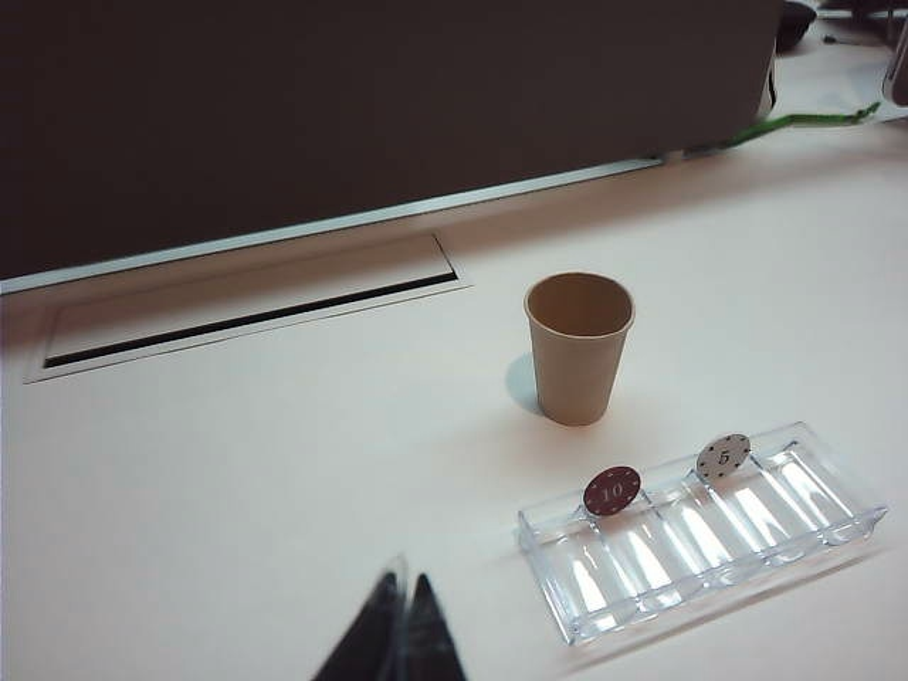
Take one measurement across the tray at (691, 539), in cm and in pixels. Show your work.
Physical span ~ 9.4 cm
Opposite edges: (679, 458), (725, 592)
Span in pixels = sqrt((725 - 679)**2 + (592 - 458)**2) = 142 px
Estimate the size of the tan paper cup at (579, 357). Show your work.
Physical span ~ 10.9 cm
Opposite edges: (579, 273), (579, 424)
Span in pixels = 424 - 273 = 151 px
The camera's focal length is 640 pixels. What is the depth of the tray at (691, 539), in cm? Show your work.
Depth = focal length * physical span / span in pixels = 640 * 9.4 / 142 = 42.4 cm
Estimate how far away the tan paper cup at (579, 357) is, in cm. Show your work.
Depth = focal length * physical span / span in pixels = 640 * 10.9 / 151 = 46.2 cm
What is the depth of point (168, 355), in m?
0.556
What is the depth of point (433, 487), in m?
0.434
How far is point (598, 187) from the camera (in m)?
0.749
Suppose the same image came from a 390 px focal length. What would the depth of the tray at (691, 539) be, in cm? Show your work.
Depth = focal length * physical span / span in pixels = 390 * 9.4 / 142 = 25.8 cm
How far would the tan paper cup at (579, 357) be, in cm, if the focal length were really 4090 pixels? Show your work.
Depth = focal length * physical span / span in pixels = 4090 * 10.9 / 151 = 295.2 cm
